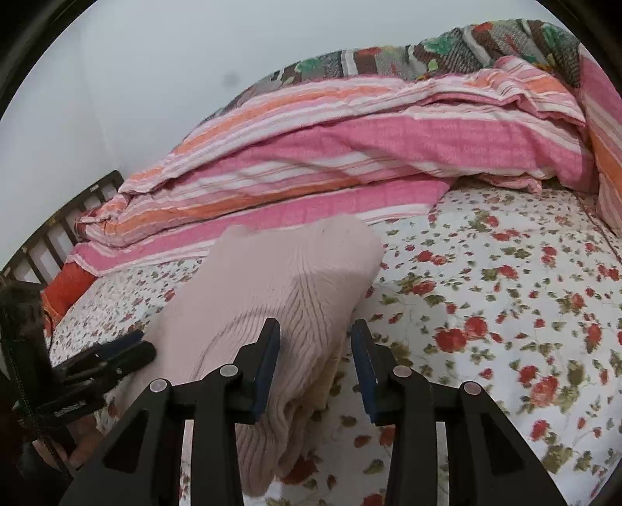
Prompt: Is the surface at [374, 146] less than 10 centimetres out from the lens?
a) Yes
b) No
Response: b

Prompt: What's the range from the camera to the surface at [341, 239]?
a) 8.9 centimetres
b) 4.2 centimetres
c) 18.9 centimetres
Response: c

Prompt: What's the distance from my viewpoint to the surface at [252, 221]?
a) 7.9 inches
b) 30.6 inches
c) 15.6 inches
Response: c

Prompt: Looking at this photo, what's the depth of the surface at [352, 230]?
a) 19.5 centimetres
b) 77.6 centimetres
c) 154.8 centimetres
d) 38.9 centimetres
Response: a

